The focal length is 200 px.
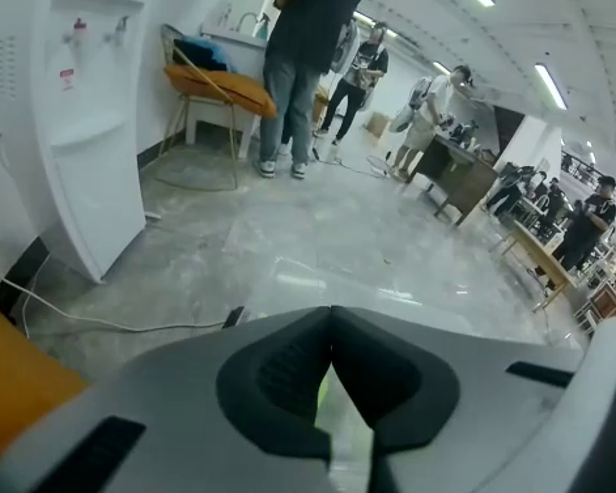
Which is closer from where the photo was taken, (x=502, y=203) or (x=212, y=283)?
(x=212, y=283)

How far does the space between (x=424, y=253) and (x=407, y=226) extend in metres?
0.29

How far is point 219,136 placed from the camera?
1482 mm

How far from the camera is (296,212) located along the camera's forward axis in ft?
3.75

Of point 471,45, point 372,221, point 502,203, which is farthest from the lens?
point 502,203

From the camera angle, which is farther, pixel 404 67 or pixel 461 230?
pixel 404 67

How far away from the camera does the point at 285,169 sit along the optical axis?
1.48 metres

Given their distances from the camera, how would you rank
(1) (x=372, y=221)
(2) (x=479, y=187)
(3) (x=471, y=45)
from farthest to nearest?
(3) (x=471, y=45), (2) (x=479, y=187), (1) (x=372, y=221)

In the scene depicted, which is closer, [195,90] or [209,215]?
[195,90]

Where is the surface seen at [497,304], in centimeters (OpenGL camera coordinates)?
(145.8, -53.1, -118.5)

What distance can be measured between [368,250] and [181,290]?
0.92 metres

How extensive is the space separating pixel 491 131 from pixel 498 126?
30.0 centimetres

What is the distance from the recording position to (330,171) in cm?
175.3

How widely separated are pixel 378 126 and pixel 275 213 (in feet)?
16.49

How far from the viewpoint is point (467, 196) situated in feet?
5.88

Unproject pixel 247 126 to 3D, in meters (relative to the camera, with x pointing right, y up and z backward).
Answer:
(-0.440, 0.819, -1.207)

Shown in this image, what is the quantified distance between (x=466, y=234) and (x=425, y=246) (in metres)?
1.14

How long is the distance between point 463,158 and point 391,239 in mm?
1473

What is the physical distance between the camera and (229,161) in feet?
4.17

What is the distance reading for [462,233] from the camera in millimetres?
1944

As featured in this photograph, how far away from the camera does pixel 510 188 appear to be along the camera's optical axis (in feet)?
10.26

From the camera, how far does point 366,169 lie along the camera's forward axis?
224.3 cm

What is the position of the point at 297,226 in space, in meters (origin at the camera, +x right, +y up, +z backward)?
(-0.057, 0.103, -1.054)
